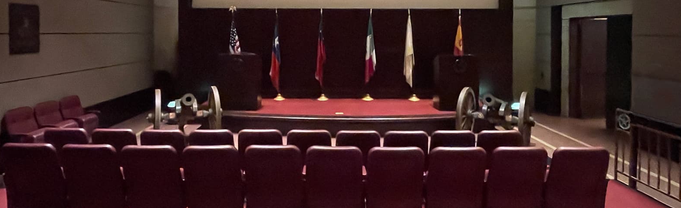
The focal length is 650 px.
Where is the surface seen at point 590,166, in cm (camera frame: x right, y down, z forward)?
(163, 41, 424)

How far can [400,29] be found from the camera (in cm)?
1132

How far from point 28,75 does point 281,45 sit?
184 inches

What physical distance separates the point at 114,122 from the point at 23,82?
2852mm

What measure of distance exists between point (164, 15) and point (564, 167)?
923cm

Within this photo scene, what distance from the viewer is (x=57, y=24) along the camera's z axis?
8172mm

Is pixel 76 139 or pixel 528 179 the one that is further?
pixel 76 139

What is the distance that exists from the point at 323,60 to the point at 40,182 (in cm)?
679

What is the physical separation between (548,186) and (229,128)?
583 cm

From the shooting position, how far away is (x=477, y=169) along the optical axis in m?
4.22

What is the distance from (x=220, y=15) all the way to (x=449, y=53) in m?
3.98

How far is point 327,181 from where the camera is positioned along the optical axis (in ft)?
13.9

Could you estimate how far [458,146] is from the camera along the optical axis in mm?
5033

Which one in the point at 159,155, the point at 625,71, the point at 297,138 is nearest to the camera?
the point at 159,155

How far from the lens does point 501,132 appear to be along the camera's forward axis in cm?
510

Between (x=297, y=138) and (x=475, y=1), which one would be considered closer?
(x=297, y=138)

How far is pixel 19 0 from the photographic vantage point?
23.6 ft

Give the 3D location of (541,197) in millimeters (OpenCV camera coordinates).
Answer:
(1343, 622, 4353)

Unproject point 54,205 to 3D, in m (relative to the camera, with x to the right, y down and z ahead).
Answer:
(-1.91, 0.67, 4.39)

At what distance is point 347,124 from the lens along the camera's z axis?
356 inches

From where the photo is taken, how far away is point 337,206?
4.27 m

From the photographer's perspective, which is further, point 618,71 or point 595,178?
point 618,71

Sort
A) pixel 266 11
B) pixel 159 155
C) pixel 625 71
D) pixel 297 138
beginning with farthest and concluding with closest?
pixel 266 11 → pixel 625 71 → pixel 297 138 → pixel 159 155
